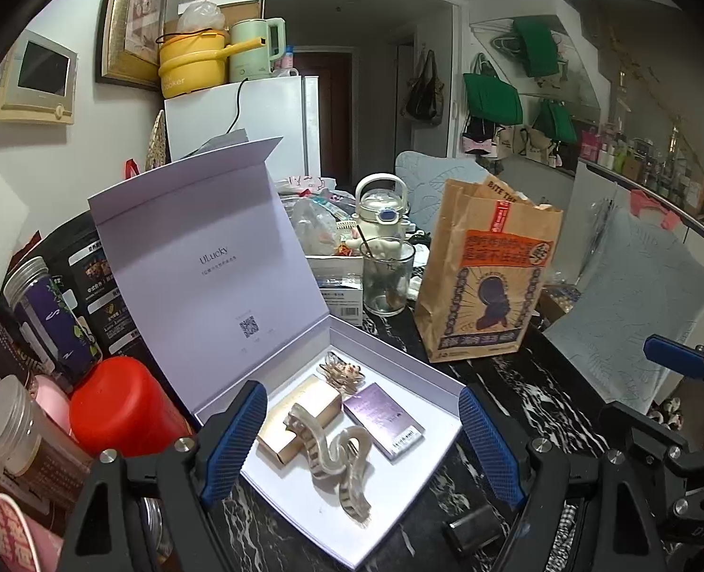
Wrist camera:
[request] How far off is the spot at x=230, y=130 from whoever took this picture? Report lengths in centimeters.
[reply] 75.4 centimeters
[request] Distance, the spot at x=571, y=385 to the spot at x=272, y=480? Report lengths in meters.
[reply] 0.430 meters
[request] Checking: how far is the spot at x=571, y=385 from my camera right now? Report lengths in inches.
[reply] 13.0 inches
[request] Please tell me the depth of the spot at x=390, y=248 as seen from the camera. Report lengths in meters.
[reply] 0.491 meters
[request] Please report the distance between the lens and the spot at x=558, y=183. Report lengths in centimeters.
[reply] 163.7 centimeters
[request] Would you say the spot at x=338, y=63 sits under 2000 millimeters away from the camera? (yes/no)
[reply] no
